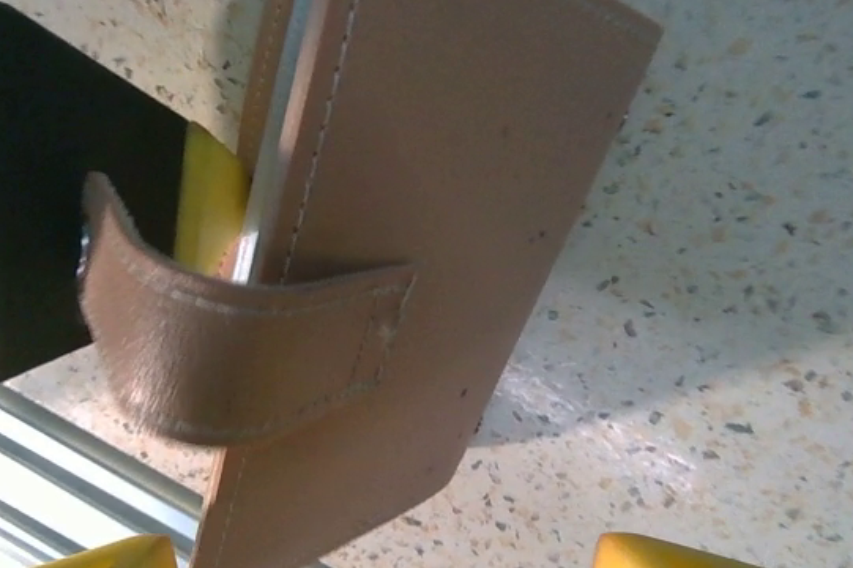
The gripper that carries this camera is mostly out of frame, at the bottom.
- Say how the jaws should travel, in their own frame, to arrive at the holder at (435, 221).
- 8 mm right, then 46 mm up, then 24 mm forward
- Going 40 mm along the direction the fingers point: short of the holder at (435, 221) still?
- nope
